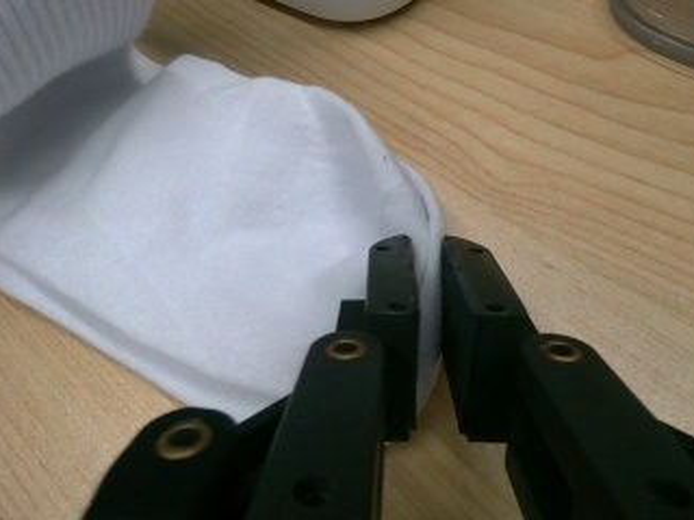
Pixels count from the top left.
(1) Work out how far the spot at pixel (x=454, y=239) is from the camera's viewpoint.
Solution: 99 millimetres
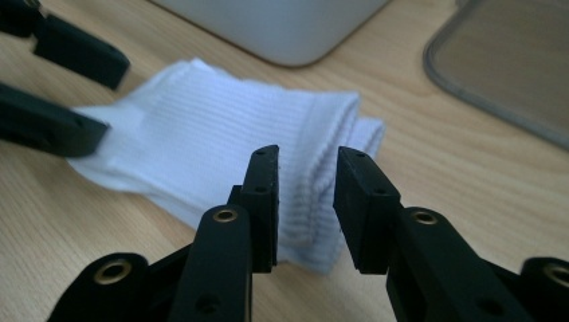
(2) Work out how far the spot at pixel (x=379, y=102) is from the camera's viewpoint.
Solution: 186 millimetres
